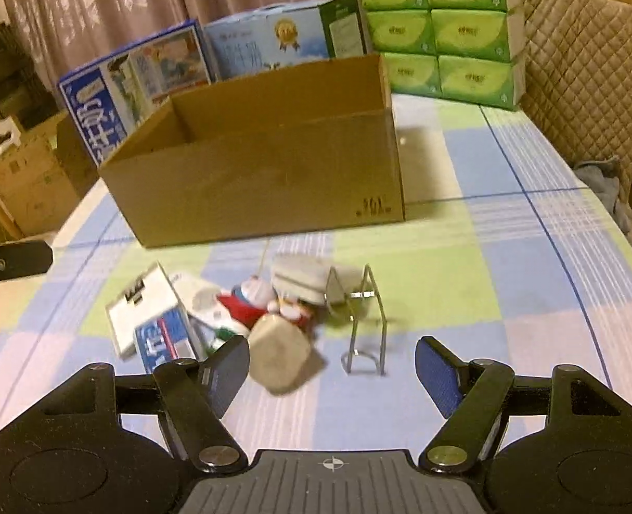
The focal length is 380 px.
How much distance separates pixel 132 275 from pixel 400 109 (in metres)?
0.503

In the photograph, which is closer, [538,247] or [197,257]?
[538,247]

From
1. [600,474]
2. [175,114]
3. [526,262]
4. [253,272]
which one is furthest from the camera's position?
[175,114]

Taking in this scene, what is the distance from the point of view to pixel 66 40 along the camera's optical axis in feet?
4.602

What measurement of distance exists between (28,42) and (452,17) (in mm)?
2112

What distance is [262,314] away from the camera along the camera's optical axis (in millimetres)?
320

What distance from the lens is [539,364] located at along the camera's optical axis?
0.249 m

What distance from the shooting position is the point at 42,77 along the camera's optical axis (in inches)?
61.46

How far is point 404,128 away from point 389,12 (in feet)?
0.740

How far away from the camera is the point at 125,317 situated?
383mm

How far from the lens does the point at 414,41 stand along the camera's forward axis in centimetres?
58.5

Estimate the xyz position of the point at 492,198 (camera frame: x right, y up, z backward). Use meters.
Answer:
(0.205, 0.068, -0.418)

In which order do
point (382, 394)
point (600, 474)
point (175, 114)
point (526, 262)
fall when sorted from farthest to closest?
point (175, 114), point (526, 262), point (382, 394), point (600, 474)

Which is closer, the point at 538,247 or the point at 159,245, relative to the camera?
the point at 538,247

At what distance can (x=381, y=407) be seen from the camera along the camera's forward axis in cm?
26.4

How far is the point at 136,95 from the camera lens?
2.012 ft

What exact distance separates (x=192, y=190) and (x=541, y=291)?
0.370 m

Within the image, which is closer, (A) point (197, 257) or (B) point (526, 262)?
(B) point (526, 262)

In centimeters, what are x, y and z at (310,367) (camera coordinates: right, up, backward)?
(-0.5, -8.9, -30.6)

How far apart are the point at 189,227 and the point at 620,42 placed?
3.031ft

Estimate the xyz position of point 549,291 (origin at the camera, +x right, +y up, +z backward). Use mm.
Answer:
(204, -32, -298)

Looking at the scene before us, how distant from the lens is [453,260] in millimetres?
362

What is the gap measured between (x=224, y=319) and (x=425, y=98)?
0.539m
